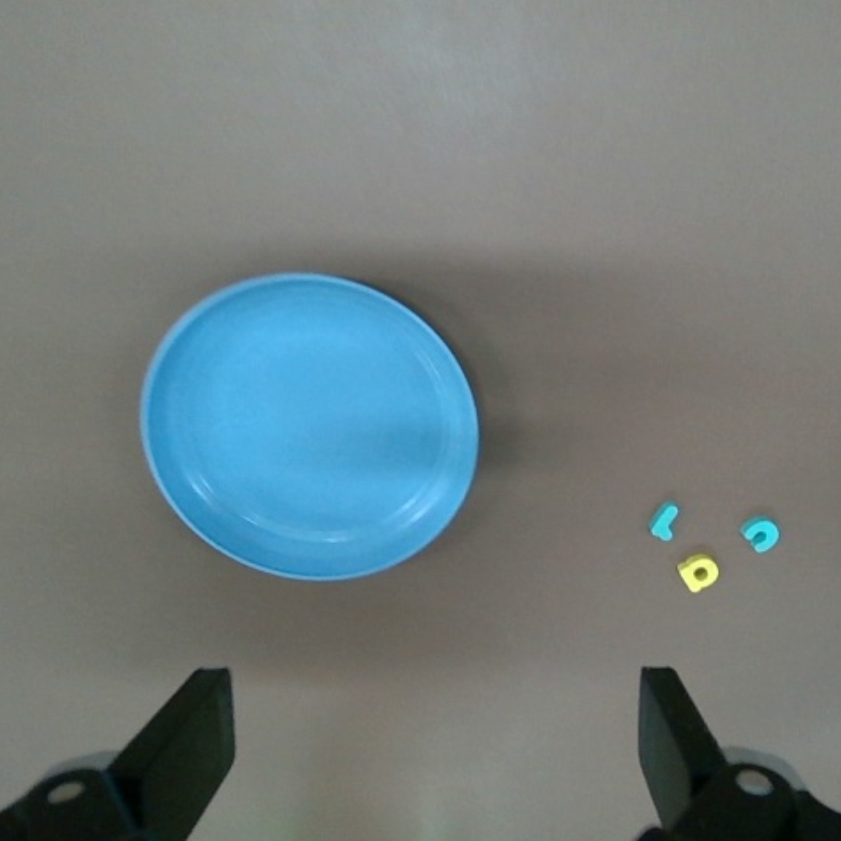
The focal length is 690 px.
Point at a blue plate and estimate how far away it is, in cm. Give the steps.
Location: (308, 413)
Edges: (141, 426), (477, 426)
Size in the image = 477 - 141 = 336 px
Real size ≈ 19.8 cm
Distance from the camera = focal length · real size / size in the image = 690 · 19.8 / 336 = 40.7 cm
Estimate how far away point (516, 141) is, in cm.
38.3
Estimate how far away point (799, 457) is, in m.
0.471
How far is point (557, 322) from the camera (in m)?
0.424
